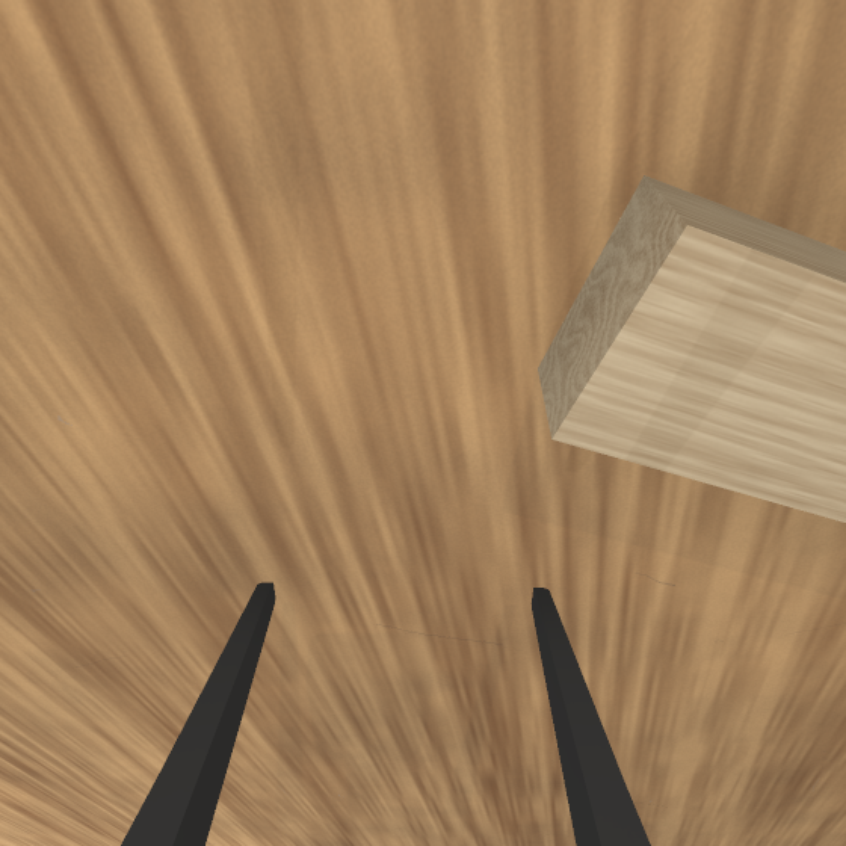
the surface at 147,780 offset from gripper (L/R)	Left by 145 mm.
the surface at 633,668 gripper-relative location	Right by 82 mm, then down by 67 mm, then forward by 30 mm.
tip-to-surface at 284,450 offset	Left by 31 mm, then up by 35 mm, then forward by 14 mm.
